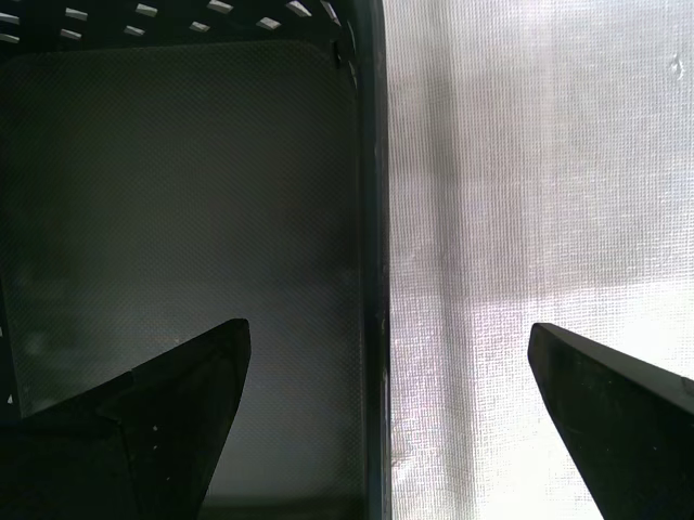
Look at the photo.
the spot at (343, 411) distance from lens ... 0.14 metres.
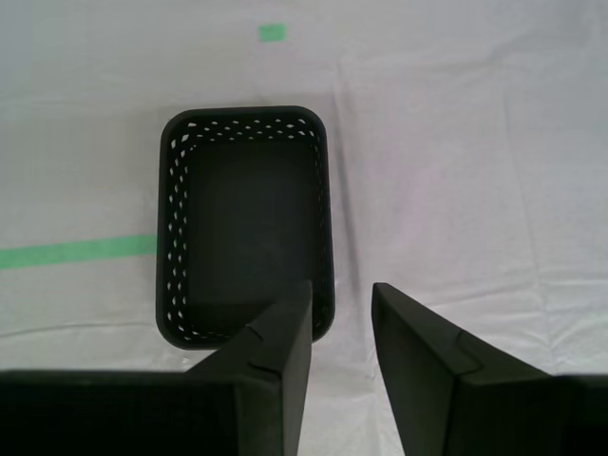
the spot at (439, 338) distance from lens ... 0.07 metres.
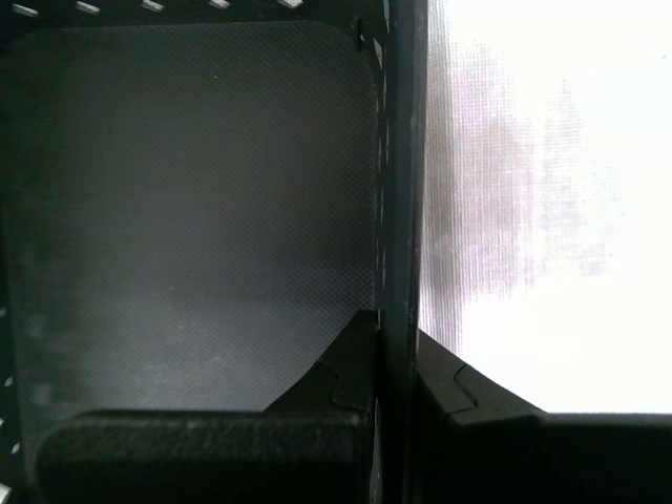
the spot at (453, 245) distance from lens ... 0.13 metres.
